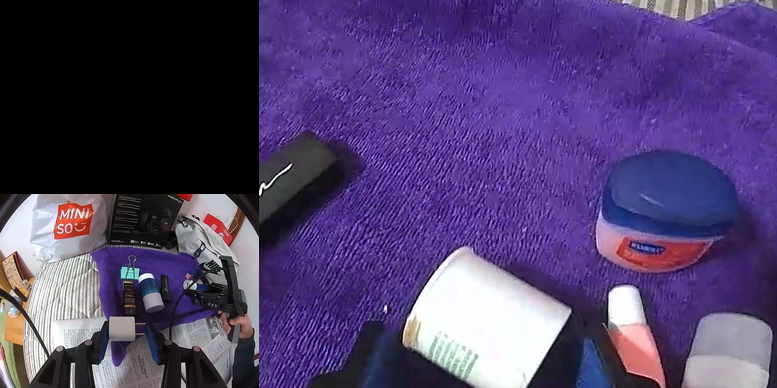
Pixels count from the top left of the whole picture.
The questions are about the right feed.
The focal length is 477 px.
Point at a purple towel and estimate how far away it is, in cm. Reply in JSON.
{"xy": [475, 89], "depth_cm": 17.3}
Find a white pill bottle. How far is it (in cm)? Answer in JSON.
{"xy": [487, 325], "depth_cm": 10.3}
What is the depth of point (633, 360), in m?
0.112
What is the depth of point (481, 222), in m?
0.147
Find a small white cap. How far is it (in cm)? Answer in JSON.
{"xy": [727, 360], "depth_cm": 10.2}
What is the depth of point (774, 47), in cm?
14.1
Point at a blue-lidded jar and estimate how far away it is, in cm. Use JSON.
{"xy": [665, 214], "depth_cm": 11.2}
